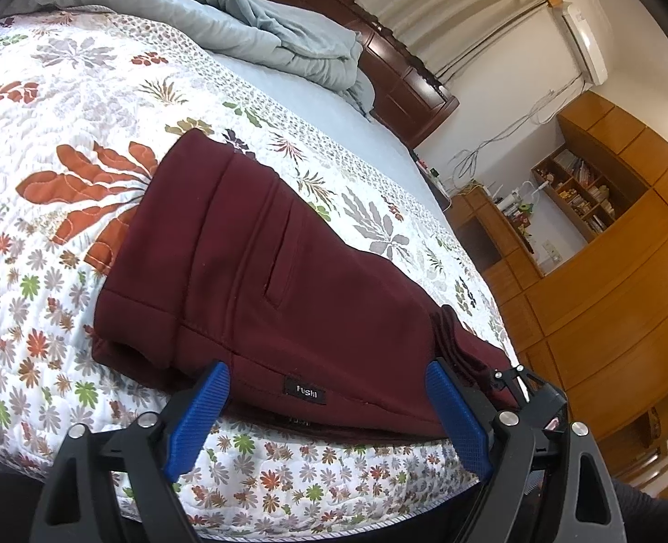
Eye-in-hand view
In this picture, how far from the camera is the pants at (255, 266)? In centimeters, please.

The scene depth at the pants at (255, 266) is 17.2 cm.

In this picture, how far from the camera is pixel (320, 511)? In centimeters, please.

The scene depth at pixel (320, 511) is 14.4 cm.

In this picture, how far from the camera is pixel (361, 325)? In centimeters, please.

The scene depth at pixel (361, 325) is 25.1 cm.

In this picture, how far from the camera is pixel (542, 291)? In centimeters, please.

The scene depth at pixel (542, 291) is 146.6 cm.

In this picture, how far from the camera is pixel (439, 217)? In centimeters, please.

The scene depth at pixel (439, 217) is 107.6 cm.

